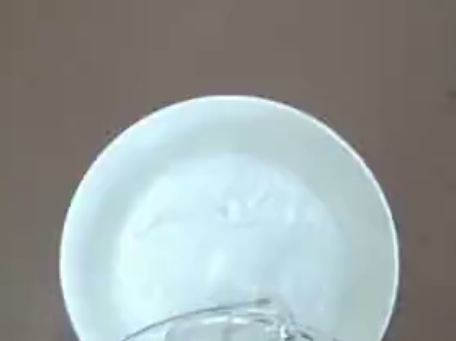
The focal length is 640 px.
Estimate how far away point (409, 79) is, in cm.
29.5
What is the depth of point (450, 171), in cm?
28.9
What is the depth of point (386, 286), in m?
0.232
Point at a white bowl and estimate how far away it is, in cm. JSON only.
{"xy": [220, 200], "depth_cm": 26.6}
